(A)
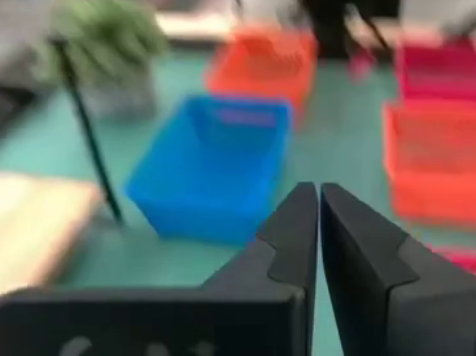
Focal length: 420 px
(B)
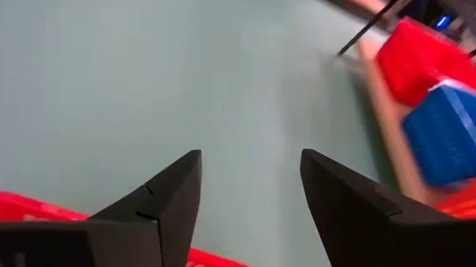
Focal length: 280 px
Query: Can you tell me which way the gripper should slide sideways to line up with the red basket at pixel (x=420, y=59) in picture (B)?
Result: right
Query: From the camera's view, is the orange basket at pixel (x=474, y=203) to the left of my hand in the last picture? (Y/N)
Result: N
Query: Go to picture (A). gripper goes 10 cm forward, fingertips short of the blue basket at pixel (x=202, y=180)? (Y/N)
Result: Y
